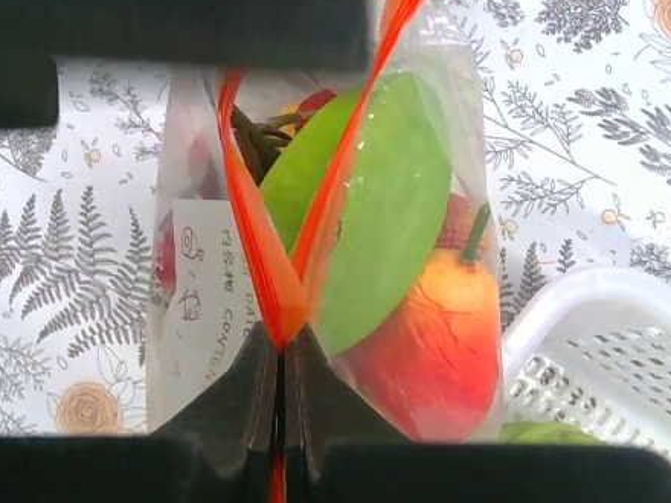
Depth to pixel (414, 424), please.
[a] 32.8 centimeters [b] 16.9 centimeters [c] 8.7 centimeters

b

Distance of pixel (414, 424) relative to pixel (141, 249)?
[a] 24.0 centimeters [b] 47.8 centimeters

a

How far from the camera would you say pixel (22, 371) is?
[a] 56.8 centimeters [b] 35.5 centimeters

b

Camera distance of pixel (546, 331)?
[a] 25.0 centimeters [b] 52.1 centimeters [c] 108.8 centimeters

a

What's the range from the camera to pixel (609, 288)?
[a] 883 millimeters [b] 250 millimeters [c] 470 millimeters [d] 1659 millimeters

b

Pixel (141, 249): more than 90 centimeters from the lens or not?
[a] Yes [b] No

b

